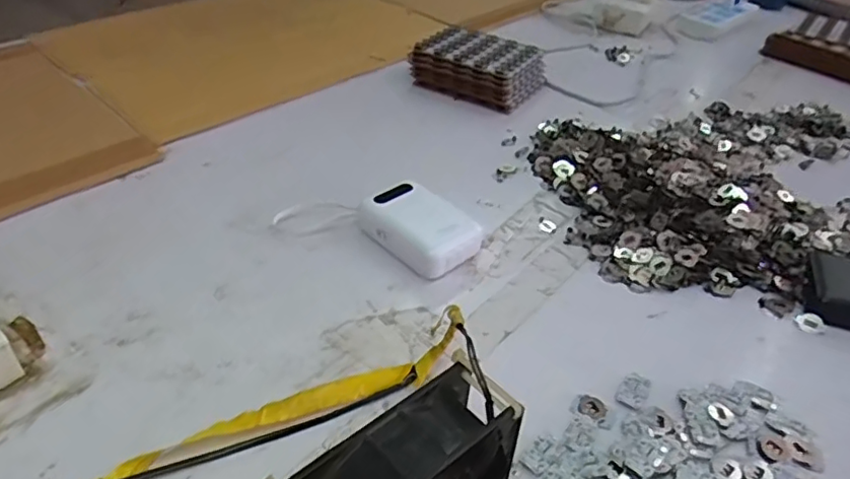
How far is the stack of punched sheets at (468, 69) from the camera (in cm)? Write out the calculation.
Edge pixels: (414, 45), (541, 86)
True size ≈ 17.9 cm
Apparent size = √((541 − 414)² + (86 − 45)²) = 133 px
Focal length ≈ 600 px
Depth = focal length × true size / apparent size = 600 × 17.9 / 133 = 80.8 cm
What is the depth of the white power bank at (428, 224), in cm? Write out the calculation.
Edge pixels: (376, 194), (464, 262)
True size ≈ 10.1 cm
Apparent size = √((464 − 376)² + (262 − 194)²) = 111 px
Depth = focal length × true size / apparent size = 600 × 10.1 / 111 = 54.6 cm
